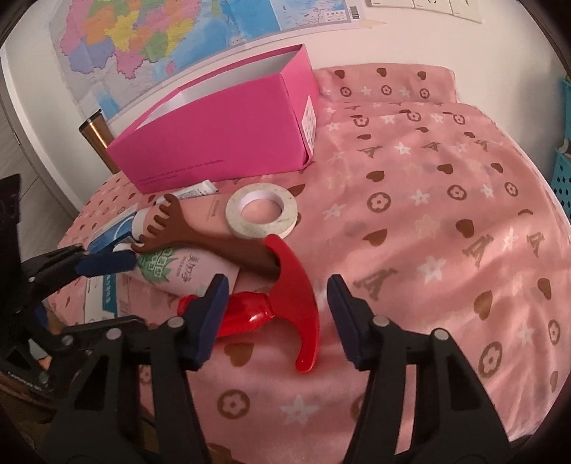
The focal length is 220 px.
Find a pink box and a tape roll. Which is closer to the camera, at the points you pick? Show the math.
Pink box: at (244, 120), depth ≈ 18.8 cm
Tape roll: at (244, 229), depth ≈ 16.5 cm
Comparison: 16.5 < 18.8
Answer: tape roll
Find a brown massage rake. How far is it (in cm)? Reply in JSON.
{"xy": [250, 255], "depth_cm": 15.1}
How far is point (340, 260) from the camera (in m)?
0.141
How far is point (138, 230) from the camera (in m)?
0.208
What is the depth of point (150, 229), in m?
0.179
